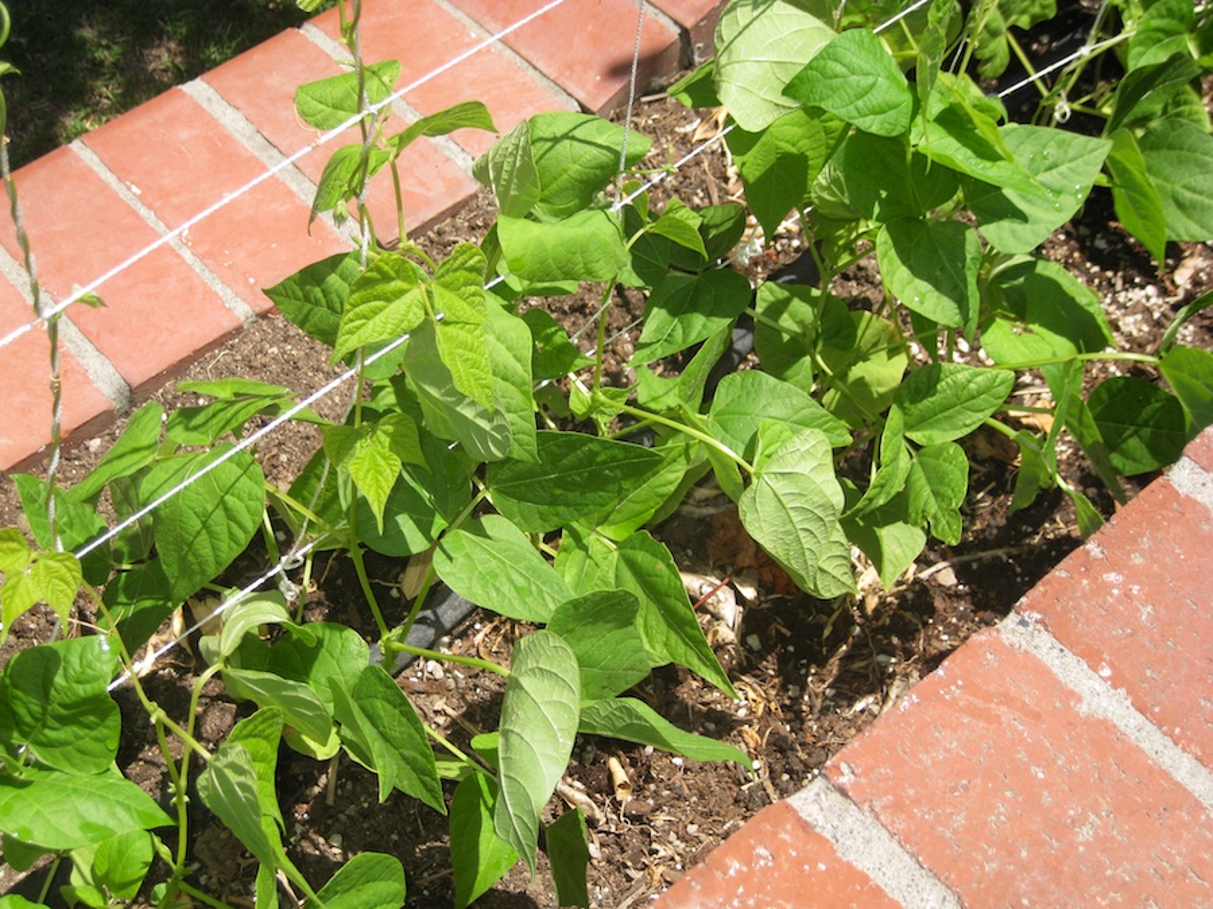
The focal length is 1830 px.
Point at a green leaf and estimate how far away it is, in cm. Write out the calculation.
Pixel: (534, 737)
Edges: (531, 871), (550, 634)
Span in pixels = sqrt((550 - 531)^2 + (871 - 634)^2) = 238 px
Actual span: about 11.3 cm
Depth = focal length * actual span / span in pixels = 1830 * 11.3 / 238 = 86.9 cm
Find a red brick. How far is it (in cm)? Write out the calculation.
Pixel: (290, 133)
Edges: (231, 61), (449, 212)
Span in pixels = sqrt((449 - 231)^2 + (212 - 61)^2) = 265 px
Actual span: about 18.2 cm
Depth = focal length * actual span / span in pixels = 1830 * 18.2 / 265 = 125.7 cm
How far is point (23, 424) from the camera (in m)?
1.13
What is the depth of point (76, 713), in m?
0.89
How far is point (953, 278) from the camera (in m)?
1.01
